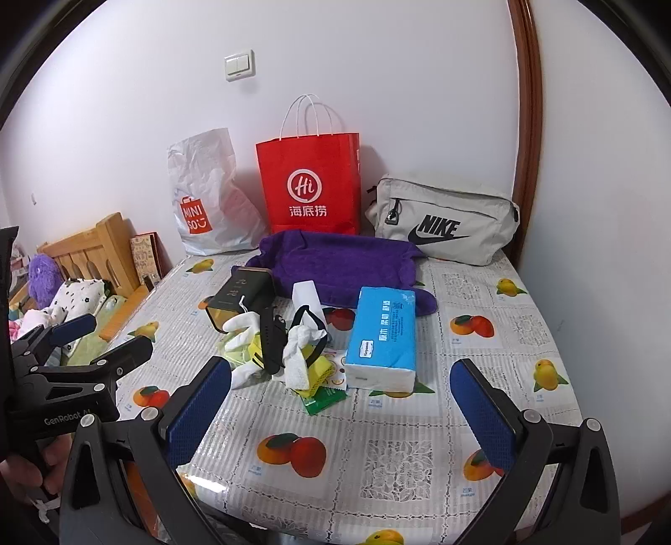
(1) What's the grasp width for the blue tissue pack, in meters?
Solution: 0.085 metres
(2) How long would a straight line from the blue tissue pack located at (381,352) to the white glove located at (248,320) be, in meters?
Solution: 0.198 metres
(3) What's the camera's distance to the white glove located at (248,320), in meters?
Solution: 0.365 metres
